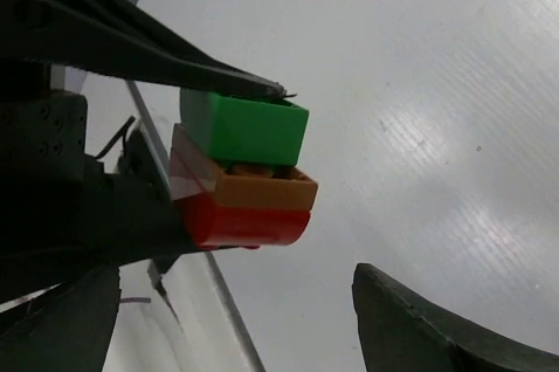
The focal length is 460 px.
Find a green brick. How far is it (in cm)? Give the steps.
Location: (235, 129)
Endpoints: (237, 160), (244, 100)
Size in pixels = √((244 - 237)² + (160 - 100)²) = 60 px
True size ≈ 1.9 cm
Distance from the camera = focal length × true size / size in pixels = 460 × 1.9 / 60 = 14.6 cm
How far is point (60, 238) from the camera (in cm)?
15.0
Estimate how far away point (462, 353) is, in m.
0.076
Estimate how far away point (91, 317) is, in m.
0.124
